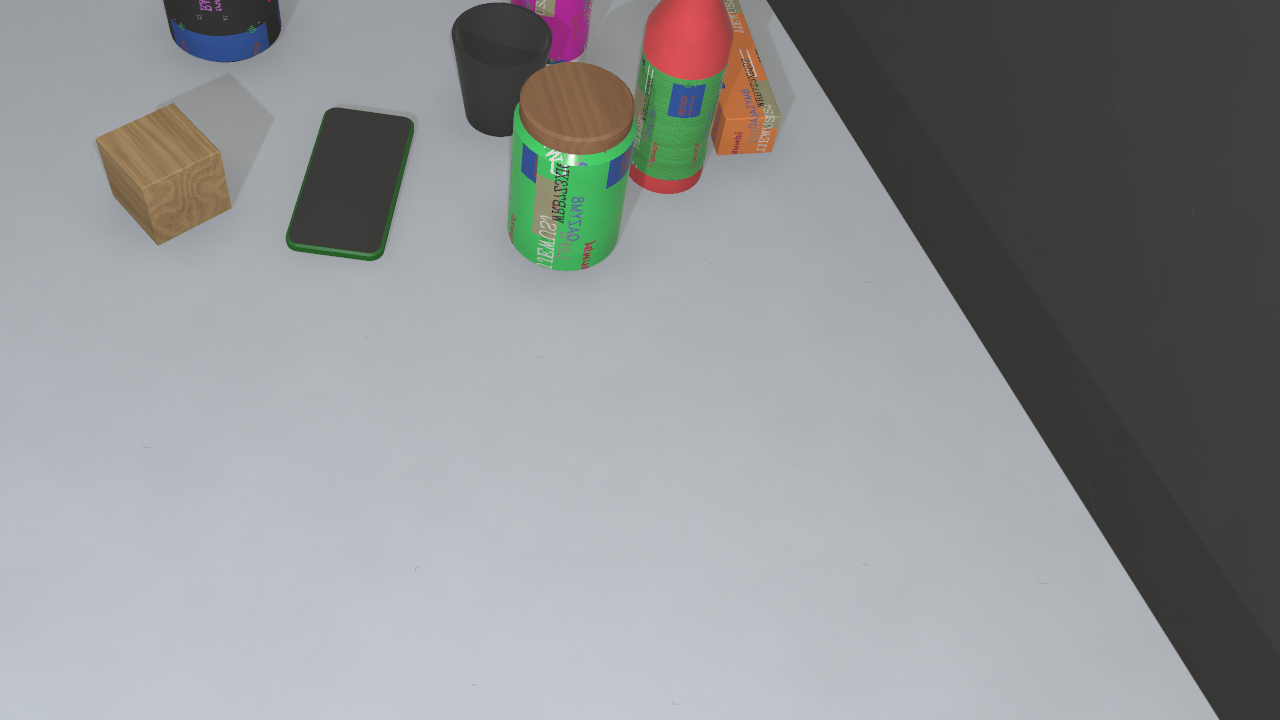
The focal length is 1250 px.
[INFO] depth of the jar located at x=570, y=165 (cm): 80.6
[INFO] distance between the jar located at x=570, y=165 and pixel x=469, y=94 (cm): 17.2
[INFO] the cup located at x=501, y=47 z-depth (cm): 96.6
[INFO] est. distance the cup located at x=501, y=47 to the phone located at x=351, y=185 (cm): 16.3
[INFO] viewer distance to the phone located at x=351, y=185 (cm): 91.0
